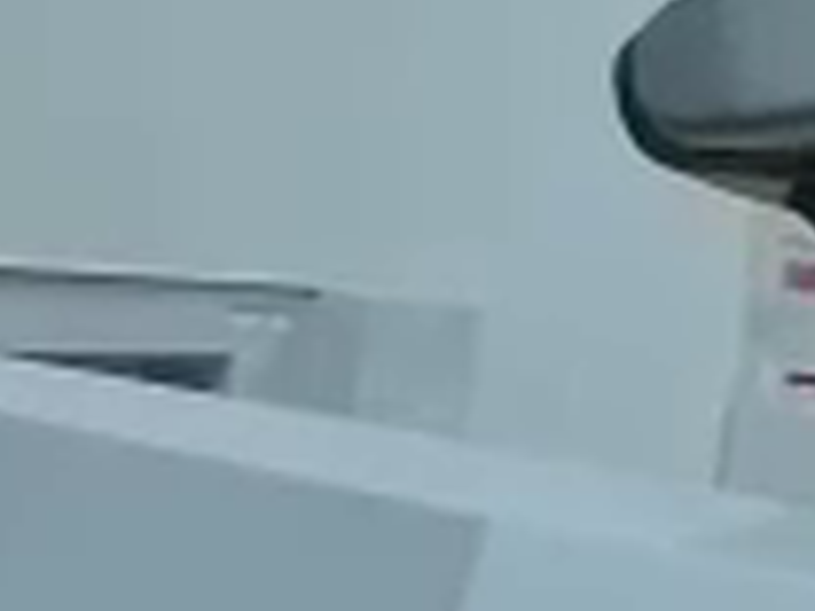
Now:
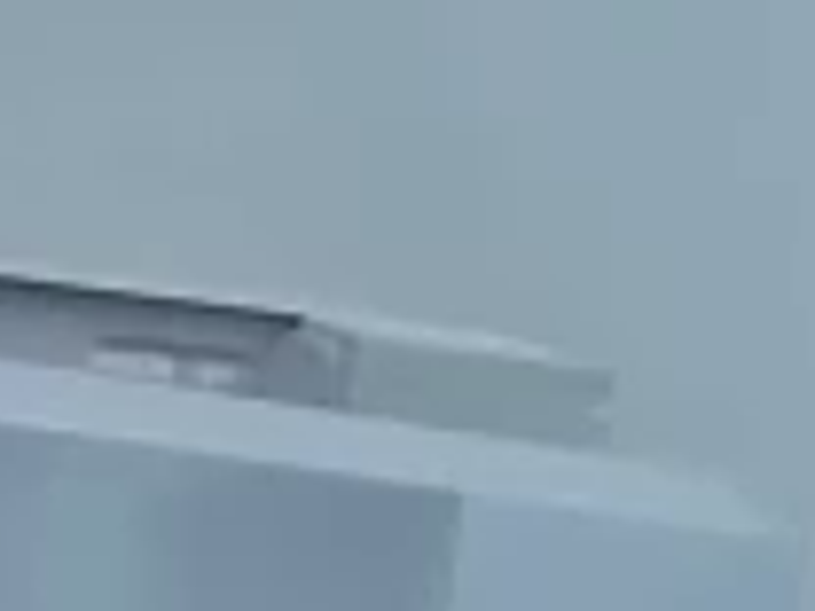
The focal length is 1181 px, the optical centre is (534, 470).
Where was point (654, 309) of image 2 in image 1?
[393, 254]
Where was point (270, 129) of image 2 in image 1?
[71, 127]
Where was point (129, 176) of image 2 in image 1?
out of view
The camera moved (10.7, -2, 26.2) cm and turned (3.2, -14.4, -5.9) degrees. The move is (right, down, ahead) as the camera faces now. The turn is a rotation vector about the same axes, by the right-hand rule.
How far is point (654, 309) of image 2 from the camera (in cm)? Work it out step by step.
Same point in image 1: (393, 254)
Lens distortion: small
With the camera's turn undone = (393, 254) rotated by (-3.2, 14.4, 5.9) degrees = (710, 323)
Shift in x = 710 − 654 = 56 px
Pixels from centre = 710 − 534 = 176 px
Depth = (focal length × move right − pixels from centre × move ahead) / shift = (1181 × 10.7 − 176 × 26.2) / 56 = (12636.7 − 4611.2) / 56 = 8025.5 / 56 = 143.3 cm
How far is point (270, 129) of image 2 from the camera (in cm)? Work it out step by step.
Same point in image 1: (71, 127)
Lens distortion: too large to triangulate
Depth ≈ 112.5 cm
